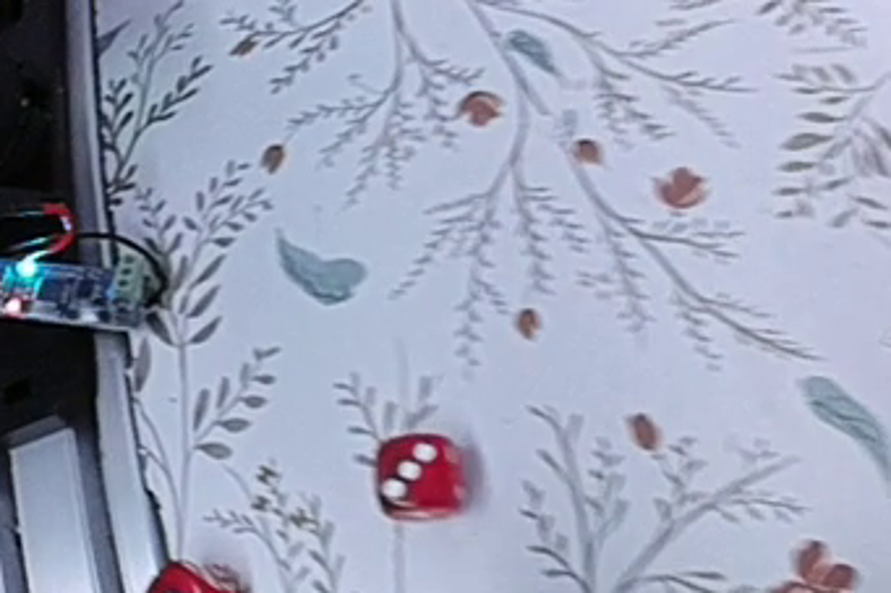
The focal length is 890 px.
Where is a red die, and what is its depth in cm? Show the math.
Location: (421, 479)
Opposite edges: (374, 476), (466, 476)
Size in the image = 466 - 374 = 92 px
Real size: about 1.9 cm
Distance from the camera = focal length * real size / size in the image = 890 * 1.9 / 92 = 18.4 cm
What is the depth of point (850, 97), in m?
0.212
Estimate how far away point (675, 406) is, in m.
0.188
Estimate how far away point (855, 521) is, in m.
0.170
